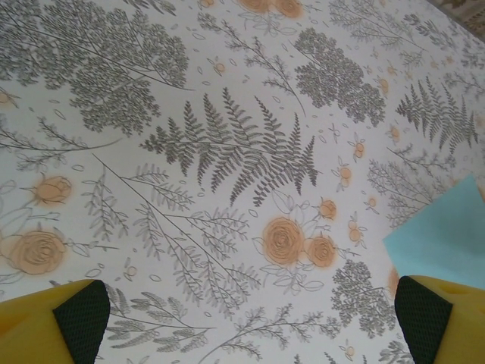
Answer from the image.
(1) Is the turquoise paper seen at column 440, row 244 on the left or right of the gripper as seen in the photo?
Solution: right
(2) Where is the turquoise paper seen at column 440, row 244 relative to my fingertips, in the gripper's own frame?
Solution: 220 mm to the right; 137 mm down; 200 mm forward
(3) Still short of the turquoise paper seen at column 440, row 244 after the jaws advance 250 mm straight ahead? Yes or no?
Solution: no
